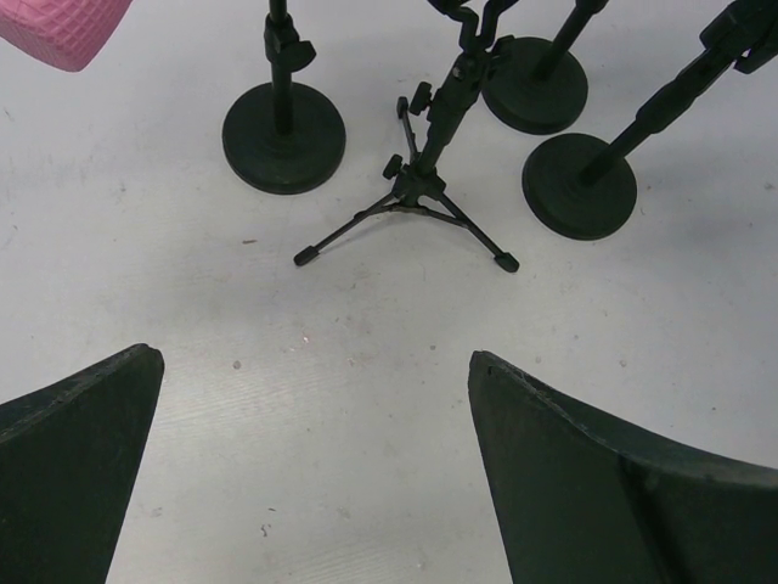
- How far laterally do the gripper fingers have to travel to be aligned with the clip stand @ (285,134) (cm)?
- 4.0 centimetres left
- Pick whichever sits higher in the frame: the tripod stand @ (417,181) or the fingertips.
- the tripod stand @ (417,181)
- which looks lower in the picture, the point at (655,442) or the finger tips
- the point at (655,442)
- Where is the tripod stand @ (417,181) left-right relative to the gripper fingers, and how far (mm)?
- 72 millimetres right
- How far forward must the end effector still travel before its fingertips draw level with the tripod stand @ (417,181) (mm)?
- 259 millimetres
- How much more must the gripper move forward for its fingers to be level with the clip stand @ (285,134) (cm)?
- 33.7 centimetres
